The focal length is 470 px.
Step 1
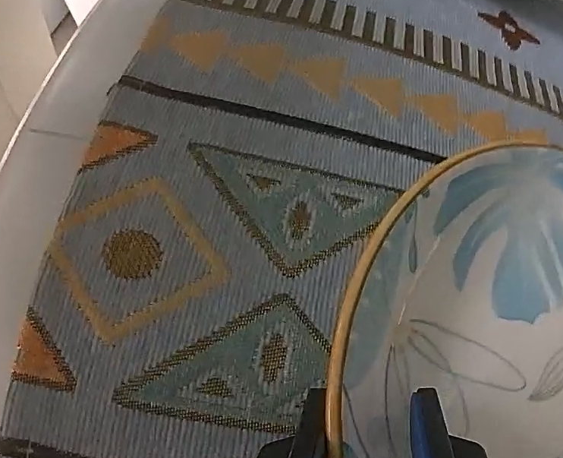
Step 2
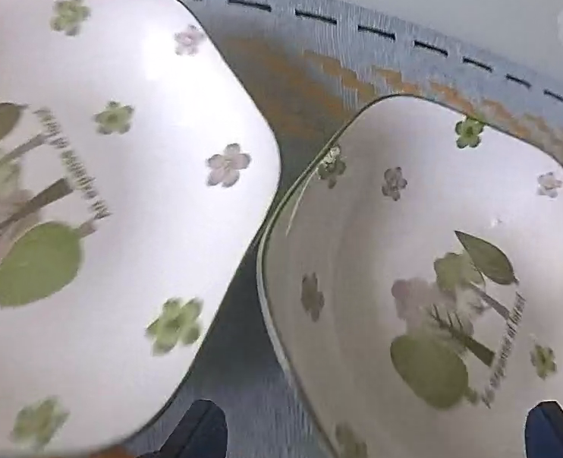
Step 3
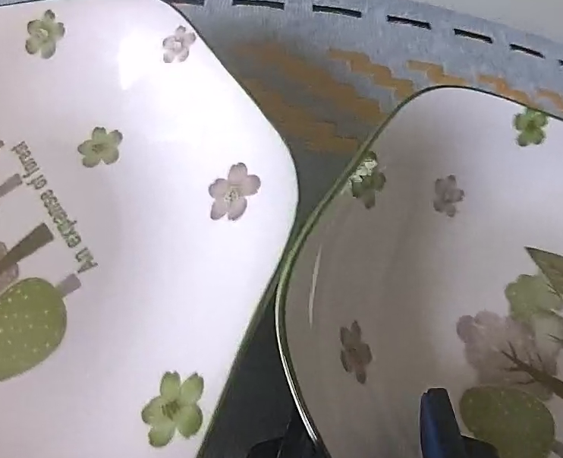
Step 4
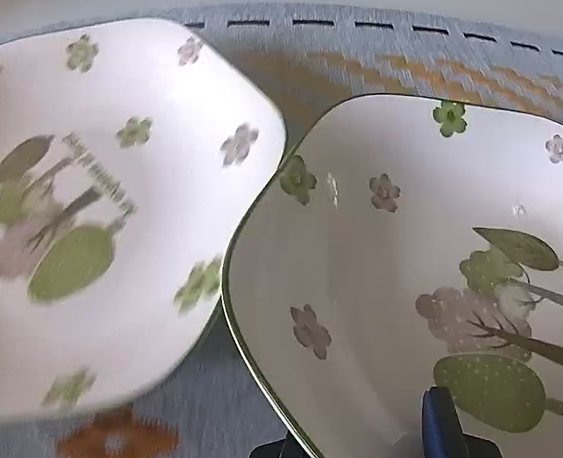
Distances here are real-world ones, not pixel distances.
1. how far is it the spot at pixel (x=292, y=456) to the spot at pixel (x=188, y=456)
About 65 millimetres
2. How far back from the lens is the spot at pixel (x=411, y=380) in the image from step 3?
About 130 millimetres
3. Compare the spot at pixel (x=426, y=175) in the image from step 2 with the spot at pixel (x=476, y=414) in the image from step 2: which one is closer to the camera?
The spot at pixel (x=476, y=414) in the image from step 2
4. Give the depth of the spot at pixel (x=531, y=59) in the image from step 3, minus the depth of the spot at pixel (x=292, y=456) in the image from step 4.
148 millimetres
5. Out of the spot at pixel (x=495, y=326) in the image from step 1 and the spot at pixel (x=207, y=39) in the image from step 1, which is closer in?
The spot at pixel (x=495, y=326) in the image from step 1
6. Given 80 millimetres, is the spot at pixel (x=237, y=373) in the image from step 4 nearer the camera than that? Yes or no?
No
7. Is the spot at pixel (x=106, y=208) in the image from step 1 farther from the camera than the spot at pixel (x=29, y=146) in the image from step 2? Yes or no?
No
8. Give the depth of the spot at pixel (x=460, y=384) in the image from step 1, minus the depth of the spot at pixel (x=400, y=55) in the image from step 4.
-134 millimetres
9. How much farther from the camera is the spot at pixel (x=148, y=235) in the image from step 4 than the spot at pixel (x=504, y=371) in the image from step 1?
39 millimetres
